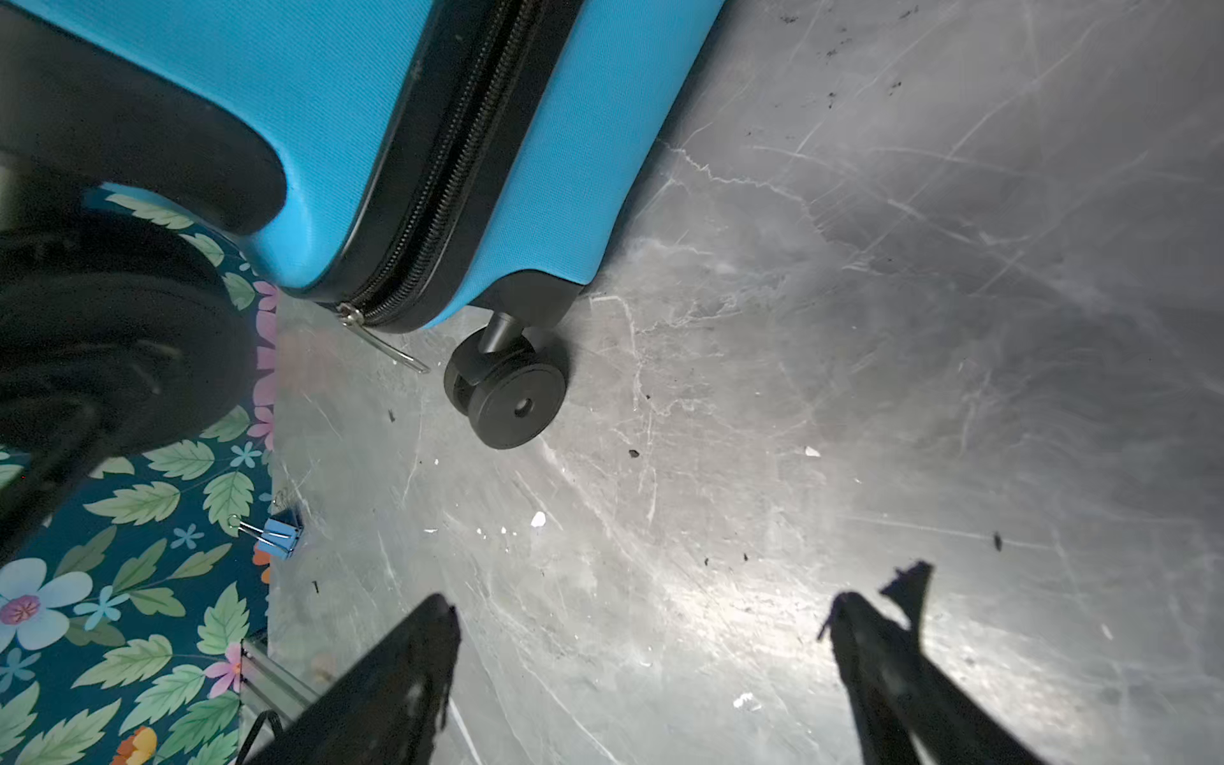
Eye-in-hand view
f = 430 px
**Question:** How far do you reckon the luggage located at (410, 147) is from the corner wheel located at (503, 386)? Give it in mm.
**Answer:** Around 122 mm

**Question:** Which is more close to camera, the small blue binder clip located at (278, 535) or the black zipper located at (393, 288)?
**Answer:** The black zipper

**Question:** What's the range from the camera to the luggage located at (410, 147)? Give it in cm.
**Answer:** Around 13.2 cm

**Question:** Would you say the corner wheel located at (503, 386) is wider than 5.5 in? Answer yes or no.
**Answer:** No

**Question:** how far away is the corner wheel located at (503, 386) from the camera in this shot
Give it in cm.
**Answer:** Around 23.0 cm

